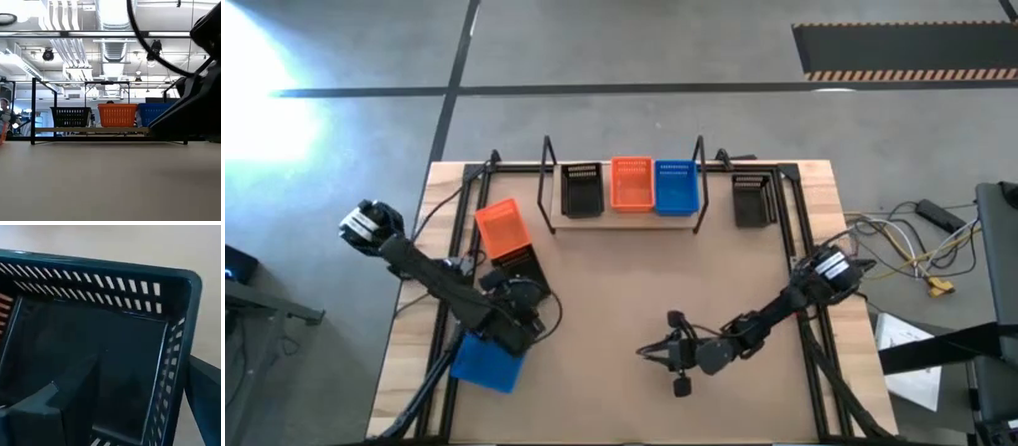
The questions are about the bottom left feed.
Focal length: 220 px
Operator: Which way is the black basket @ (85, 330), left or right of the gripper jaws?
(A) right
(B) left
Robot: B
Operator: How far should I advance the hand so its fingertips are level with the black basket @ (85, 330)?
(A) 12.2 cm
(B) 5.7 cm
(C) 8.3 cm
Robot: B
